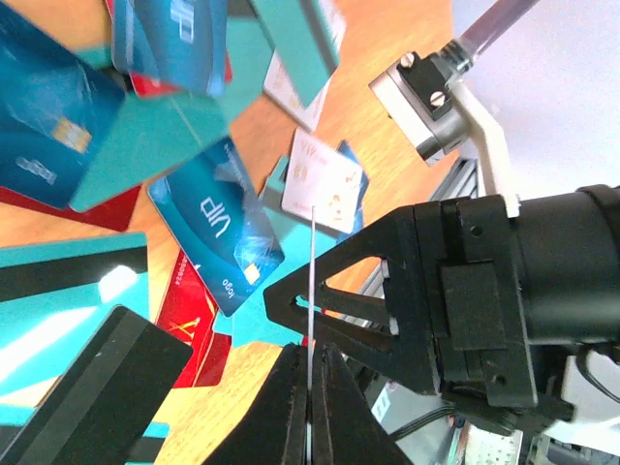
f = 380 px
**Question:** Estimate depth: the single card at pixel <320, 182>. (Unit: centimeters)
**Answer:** 26.1 centimeters

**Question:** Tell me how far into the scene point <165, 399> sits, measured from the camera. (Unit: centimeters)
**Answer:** 19.0 centimeters

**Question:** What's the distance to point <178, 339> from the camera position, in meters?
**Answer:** 0.191 meters

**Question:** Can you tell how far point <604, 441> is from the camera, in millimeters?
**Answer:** 247 millimeters

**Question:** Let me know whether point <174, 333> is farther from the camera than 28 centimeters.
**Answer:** no

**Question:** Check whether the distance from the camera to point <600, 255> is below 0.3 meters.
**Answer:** yes

